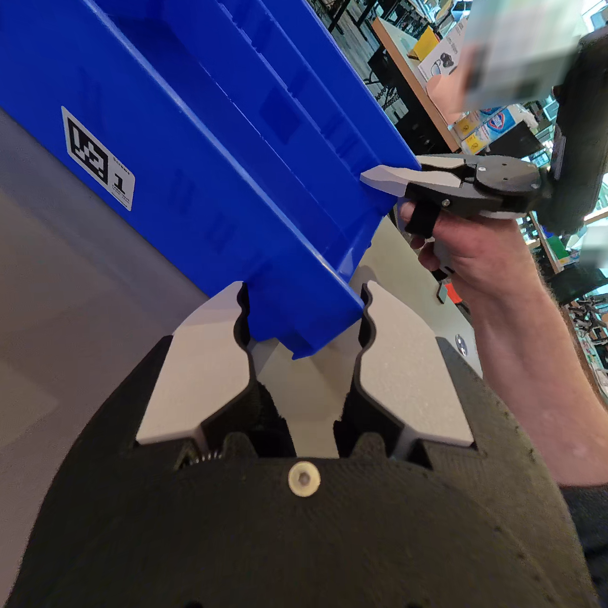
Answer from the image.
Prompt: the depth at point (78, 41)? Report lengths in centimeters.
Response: 9.2 cm

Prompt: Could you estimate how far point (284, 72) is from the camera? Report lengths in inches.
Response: 9.2 in

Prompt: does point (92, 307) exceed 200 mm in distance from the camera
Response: nope

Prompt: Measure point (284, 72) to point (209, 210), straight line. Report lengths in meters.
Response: 0.207 m

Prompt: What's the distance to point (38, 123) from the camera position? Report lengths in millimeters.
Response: 131 mm

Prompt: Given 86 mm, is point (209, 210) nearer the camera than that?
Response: nope

